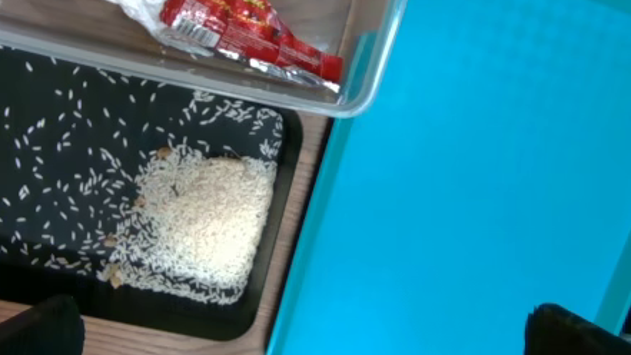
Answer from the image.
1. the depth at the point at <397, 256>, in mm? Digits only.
397
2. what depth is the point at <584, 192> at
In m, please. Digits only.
0.408
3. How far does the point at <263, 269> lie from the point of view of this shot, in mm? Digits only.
381
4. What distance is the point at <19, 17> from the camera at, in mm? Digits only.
319
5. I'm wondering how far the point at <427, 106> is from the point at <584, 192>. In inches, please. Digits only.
6.5
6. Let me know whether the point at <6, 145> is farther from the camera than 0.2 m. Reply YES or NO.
YES
